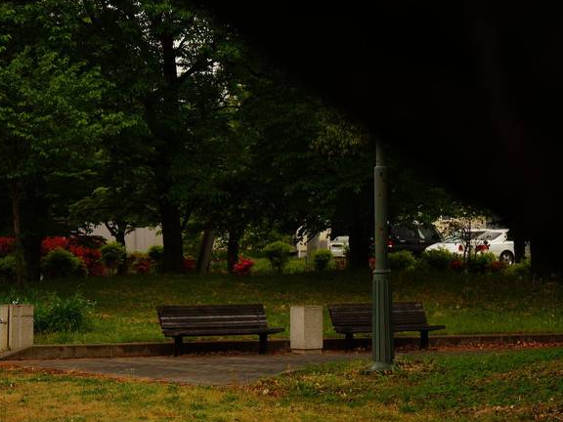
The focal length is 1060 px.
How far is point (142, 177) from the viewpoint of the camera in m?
30.6

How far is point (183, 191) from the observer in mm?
30033

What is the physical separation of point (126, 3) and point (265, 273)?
1217cm

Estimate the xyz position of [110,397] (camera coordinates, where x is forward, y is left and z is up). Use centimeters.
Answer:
(1287, 205, -224)

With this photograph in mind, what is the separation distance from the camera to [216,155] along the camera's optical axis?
31.8 meters

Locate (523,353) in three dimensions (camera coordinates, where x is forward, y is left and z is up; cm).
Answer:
(1567, -358, -211)

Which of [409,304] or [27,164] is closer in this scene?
[409,304]

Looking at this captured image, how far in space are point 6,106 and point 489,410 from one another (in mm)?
16295

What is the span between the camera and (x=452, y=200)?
3.45 feet

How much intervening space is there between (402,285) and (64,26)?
11.9m

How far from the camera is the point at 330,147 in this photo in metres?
29.3

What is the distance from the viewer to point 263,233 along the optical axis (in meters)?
44.1

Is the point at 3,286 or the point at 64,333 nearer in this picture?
the point at 64,333

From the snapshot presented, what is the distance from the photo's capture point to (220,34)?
999mm

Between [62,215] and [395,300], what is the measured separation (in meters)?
11.5

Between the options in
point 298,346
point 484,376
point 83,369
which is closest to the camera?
point 484,376

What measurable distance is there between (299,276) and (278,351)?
12662 millimetres

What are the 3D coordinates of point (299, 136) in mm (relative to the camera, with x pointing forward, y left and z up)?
(31214, -537, 2215)

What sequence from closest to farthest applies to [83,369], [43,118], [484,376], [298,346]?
[484,376] → [83,369] → [298,346] → [43,118]

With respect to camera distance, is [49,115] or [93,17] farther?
[93,17]

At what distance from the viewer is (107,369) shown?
16.2m

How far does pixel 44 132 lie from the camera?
24.3 metres

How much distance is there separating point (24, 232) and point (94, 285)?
242 centimetres
